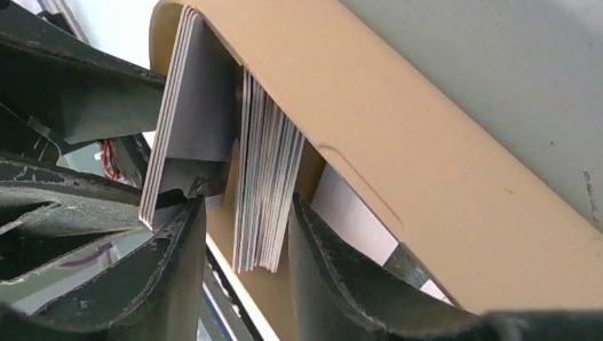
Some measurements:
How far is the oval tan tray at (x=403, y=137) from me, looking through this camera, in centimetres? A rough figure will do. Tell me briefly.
That's 11 cm.

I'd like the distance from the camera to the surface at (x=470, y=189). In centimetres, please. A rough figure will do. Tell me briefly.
Its depth is about 10 cm.

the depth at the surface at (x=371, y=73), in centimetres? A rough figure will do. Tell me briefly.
I'd estimate 12 cm.

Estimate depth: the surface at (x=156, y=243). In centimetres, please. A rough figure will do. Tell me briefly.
Somewhere near 10 cm.

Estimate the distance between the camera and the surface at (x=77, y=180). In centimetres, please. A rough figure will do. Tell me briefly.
I'd say 14 cm.

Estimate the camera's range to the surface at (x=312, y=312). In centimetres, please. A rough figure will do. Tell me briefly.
Maybe 10 cm.

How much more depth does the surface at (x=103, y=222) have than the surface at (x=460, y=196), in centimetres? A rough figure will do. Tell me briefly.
Just about 5 cm.

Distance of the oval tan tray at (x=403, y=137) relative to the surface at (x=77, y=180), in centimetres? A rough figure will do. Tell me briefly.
Estimated: 9 cm.

